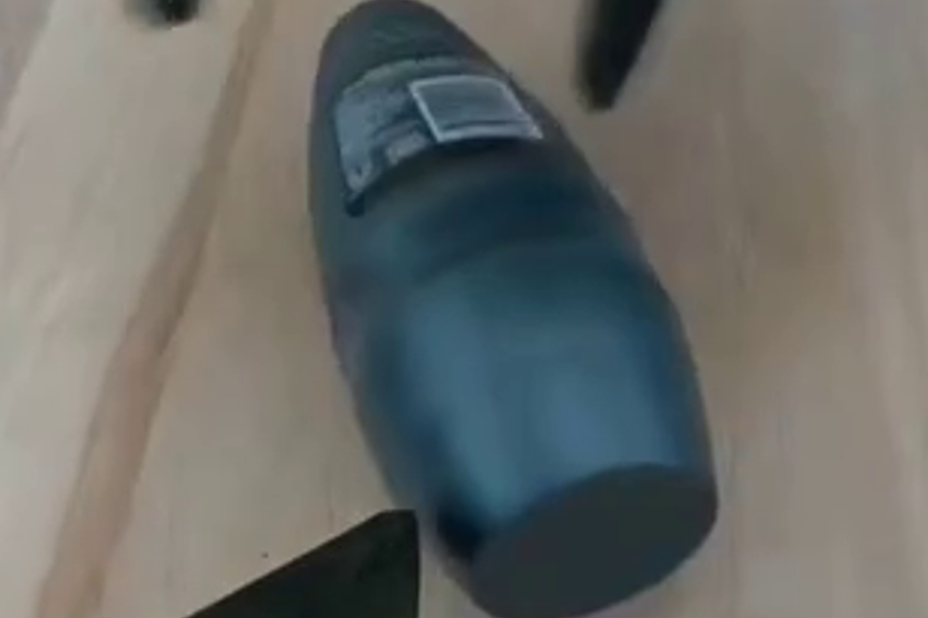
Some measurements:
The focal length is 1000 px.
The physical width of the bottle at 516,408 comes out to 0.040 m.
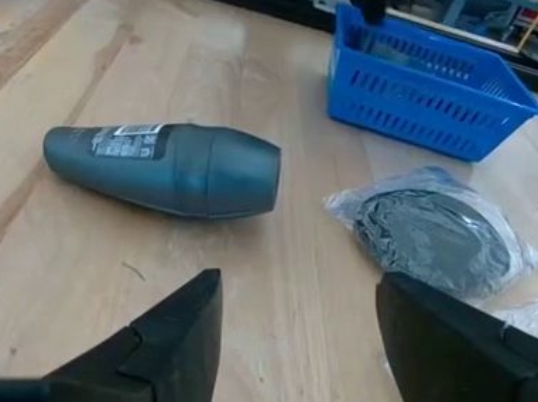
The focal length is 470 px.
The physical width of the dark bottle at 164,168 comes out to 0.038 m.
